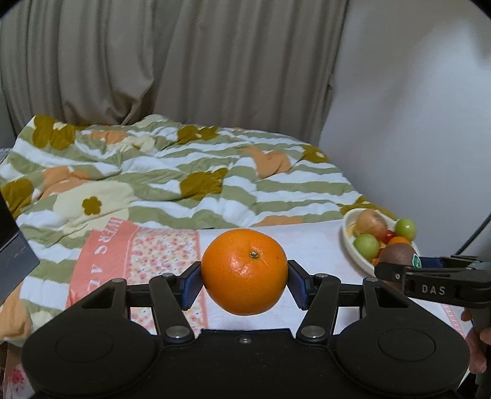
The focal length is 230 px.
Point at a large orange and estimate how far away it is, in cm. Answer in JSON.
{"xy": [244, 268], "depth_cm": 12.3}
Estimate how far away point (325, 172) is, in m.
1.036
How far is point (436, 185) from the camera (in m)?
0.681
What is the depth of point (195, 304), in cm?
28.1
